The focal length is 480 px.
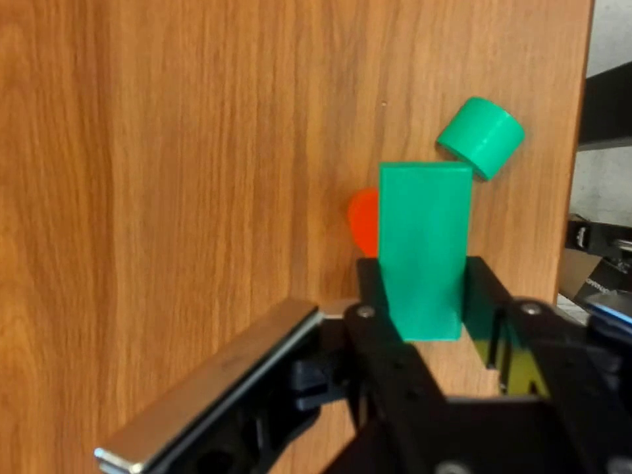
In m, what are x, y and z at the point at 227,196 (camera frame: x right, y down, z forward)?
(-0.051, -0.023, 0.283)

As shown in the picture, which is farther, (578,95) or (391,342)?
(578,95)

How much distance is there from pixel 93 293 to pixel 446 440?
26.8cm

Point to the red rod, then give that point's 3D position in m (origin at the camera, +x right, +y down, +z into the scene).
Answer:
(363,220), at (0.025, -0.009, 0.254)

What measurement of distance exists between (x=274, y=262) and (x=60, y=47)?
0.169m

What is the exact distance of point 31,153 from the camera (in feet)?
0.943

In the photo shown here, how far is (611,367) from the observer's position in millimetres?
117

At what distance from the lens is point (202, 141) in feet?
0.920

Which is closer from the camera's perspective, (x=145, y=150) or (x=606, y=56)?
(x=145, y=150)

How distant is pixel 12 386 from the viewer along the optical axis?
303 mm

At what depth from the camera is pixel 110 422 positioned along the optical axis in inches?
11.89

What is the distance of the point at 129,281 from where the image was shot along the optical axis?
29.2 centimetres

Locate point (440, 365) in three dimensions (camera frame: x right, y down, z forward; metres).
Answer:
(0.075, 0.077, 0.287)

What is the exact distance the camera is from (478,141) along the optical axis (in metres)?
0.253

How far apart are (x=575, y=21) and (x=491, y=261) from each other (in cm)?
14.0

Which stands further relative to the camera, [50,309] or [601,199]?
[601,199]

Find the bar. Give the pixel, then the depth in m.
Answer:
(424, 217), 0.157 m

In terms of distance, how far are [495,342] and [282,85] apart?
0.634 ft

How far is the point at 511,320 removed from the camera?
0.119m
